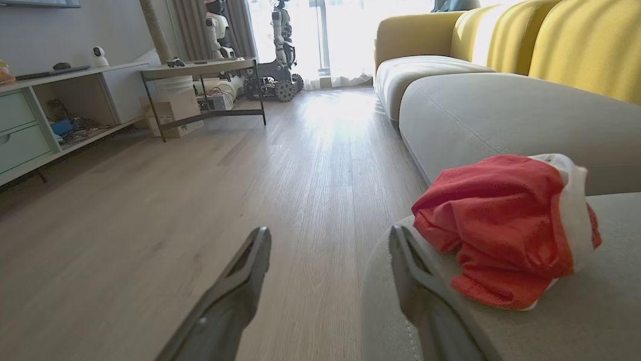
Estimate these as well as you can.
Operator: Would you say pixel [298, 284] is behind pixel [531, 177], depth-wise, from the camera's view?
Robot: yes
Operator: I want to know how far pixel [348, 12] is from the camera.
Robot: 3.41 m
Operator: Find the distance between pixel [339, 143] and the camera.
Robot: 1.77 m
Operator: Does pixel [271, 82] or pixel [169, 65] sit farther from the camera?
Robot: pixel [271, 82]
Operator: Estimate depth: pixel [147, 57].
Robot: 2.74 m
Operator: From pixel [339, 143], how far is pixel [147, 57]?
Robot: 2.13 m
